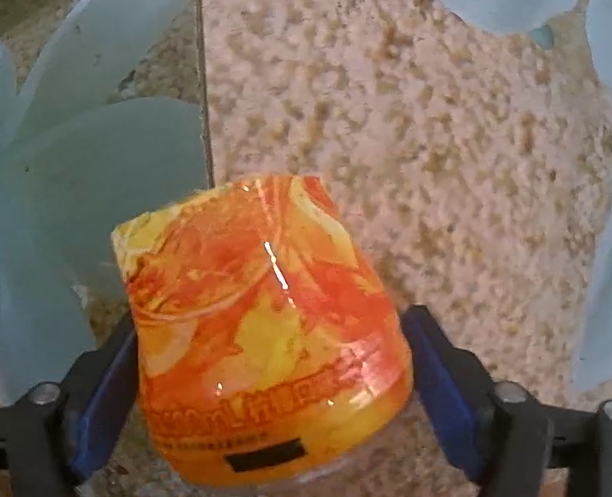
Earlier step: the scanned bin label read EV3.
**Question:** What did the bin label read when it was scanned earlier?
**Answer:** The bin label read EV3.

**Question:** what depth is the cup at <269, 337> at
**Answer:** 6.8 cm

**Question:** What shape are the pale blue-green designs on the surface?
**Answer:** Rounded, like petals or leaves.

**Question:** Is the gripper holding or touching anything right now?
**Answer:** It appears to have a shiny orange and yellow container between its blue-padded fingers.

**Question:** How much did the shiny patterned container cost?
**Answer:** Can't tell from the photo.

